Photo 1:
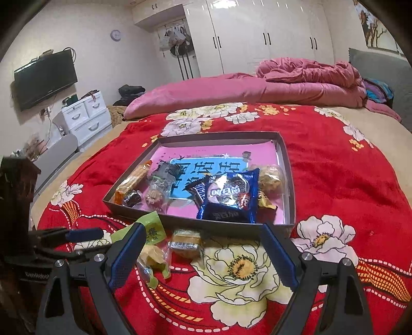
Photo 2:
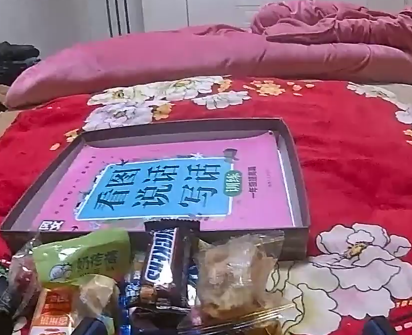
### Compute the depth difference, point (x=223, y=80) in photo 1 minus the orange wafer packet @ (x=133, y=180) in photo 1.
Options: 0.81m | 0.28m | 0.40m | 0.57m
0.40m

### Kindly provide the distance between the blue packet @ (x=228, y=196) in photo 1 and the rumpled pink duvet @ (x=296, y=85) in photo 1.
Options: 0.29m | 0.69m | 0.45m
0.69m

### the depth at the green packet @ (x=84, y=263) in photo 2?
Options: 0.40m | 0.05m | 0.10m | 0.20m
0.20m

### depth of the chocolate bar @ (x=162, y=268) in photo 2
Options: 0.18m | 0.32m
0.18m

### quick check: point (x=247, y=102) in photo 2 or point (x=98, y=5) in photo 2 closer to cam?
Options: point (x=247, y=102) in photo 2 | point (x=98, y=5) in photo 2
point (x=247, y=102) in photo 2

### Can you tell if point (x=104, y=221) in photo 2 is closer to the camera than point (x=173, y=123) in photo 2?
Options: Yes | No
Yes

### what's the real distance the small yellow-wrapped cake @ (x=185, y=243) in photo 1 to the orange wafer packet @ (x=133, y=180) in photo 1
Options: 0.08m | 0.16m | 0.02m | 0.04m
0.16m

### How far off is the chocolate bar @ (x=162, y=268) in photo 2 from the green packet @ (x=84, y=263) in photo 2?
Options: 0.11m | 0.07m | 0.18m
0.07m

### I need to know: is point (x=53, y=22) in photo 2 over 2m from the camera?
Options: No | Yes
Yes

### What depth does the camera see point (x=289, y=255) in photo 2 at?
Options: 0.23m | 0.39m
0.23m

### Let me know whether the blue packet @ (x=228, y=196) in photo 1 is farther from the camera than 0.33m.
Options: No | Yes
No

